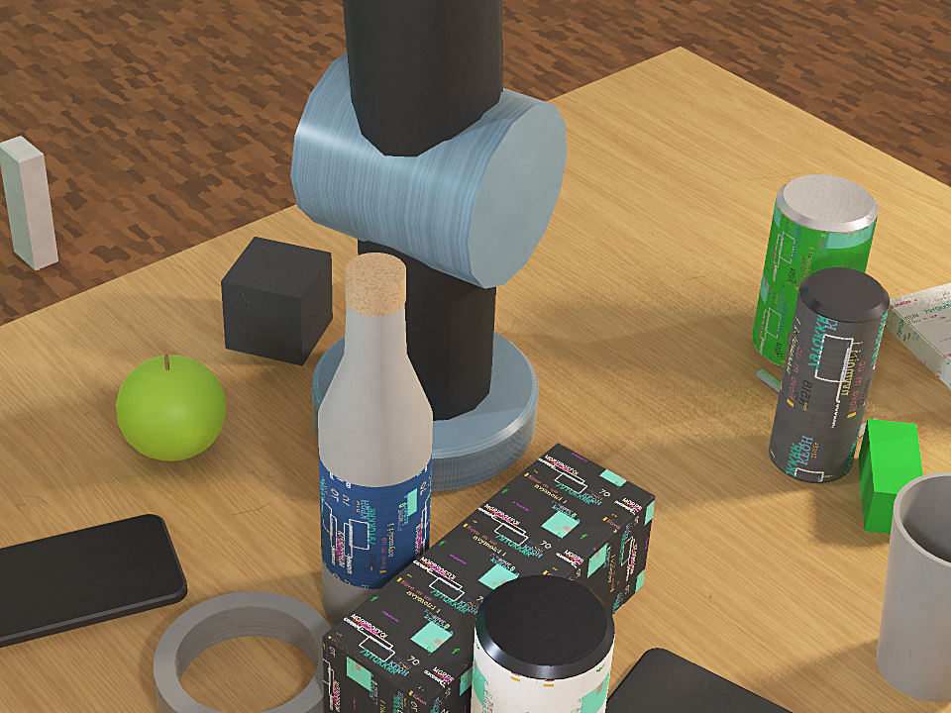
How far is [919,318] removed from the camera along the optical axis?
1.171 metres

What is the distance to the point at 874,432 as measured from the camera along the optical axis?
1.050 meters

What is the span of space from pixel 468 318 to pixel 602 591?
7.17 inches

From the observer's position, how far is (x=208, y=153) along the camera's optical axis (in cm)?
305.6

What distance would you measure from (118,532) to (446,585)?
22.6cm

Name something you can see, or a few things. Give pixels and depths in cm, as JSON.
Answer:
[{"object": "can", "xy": [827, 373], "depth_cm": 100.1}]

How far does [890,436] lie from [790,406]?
69 millimetres

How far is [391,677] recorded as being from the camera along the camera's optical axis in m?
0.826

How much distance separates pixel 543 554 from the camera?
0.898 meters

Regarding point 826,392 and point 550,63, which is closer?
point 826,392

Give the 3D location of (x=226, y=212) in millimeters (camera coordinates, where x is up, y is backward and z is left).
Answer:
(248, -2908, 429)

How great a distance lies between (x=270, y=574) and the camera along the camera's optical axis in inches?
38.55

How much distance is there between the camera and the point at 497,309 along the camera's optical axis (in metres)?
1.191

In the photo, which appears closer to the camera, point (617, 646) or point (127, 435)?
point (617, 646)

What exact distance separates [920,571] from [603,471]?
7.25 inches

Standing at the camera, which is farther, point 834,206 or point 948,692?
point 834,206

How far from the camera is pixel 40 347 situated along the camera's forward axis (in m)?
1.138

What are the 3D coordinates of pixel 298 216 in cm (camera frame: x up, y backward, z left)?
(10.6, -127.5, 13.4)
